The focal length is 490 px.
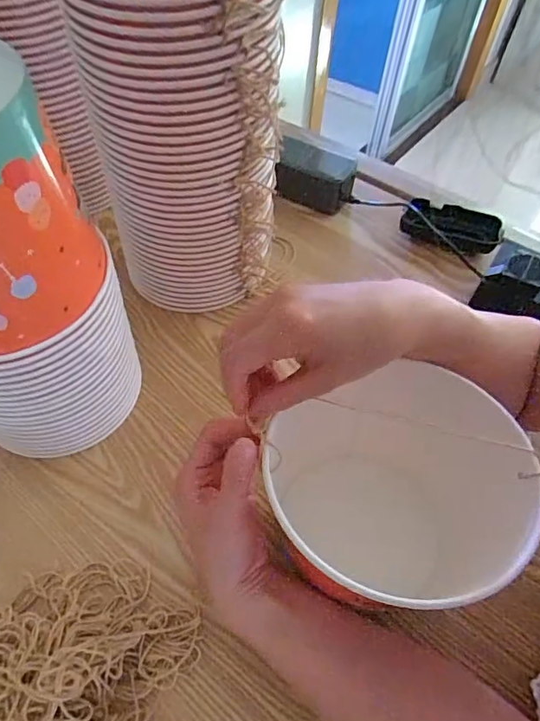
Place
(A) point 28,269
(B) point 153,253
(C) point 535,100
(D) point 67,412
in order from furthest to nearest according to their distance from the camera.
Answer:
(C) point 535,100, (B) point 153,253, (D) point 67,412, (A) point 28,269

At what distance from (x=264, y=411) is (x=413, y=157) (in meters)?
2.292

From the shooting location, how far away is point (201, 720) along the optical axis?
0.310m

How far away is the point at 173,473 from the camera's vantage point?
0.425 metres

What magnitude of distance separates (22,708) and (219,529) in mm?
159

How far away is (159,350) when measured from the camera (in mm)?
509

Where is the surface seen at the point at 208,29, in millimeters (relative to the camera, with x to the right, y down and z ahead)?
(-44, -210, 339)

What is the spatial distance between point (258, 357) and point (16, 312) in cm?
15.7

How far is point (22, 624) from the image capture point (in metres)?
0.309

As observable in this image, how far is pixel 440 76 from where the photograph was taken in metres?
2.237

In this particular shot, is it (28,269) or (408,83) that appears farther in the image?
(408,83)

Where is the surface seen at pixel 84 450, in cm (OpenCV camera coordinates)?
(-17.6, 8.8, 42.7)

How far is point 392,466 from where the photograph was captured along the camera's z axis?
43.6cm

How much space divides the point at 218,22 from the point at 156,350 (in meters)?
0.284

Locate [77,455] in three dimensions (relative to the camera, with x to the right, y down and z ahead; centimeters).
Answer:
(-18.1, 9.3, 42.5)

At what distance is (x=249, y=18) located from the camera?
13.76 inches

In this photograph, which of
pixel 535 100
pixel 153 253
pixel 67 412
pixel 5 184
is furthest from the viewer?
pixel 535 100

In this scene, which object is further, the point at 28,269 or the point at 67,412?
the point at 67,412

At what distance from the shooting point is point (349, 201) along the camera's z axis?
645 mm

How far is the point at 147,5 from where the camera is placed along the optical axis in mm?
322

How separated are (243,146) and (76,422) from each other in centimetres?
27.6

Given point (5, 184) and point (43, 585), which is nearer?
point (5, 184)

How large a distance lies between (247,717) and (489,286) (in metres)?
0.452
